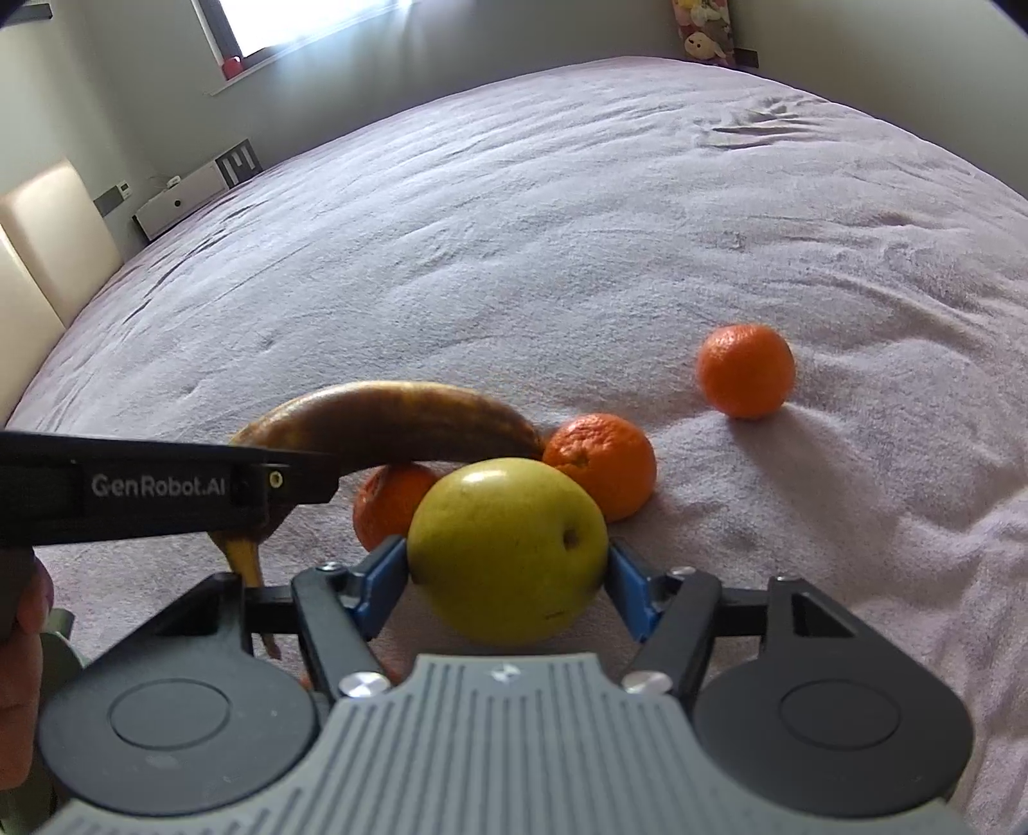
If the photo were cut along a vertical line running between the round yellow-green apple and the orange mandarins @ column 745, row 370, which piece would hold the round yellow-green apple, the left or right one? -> Left.
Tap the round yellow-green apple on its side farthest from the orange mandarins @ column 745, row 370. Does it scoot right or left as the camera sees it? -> Right.
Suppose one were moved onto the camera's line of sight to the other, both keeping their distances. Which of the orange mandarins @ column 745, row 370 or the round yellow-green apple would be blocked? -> The orange mandarins.
